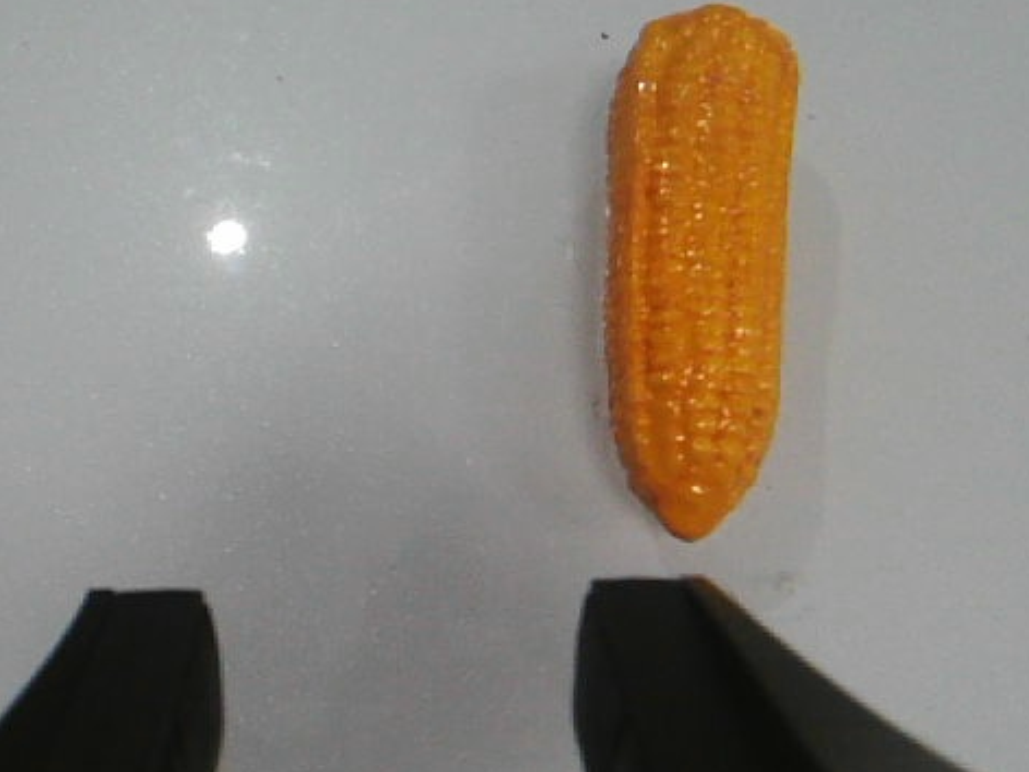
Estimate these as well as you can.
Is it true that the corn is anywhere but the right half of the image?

no

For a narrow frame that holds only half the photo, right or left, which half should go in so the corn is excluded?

left

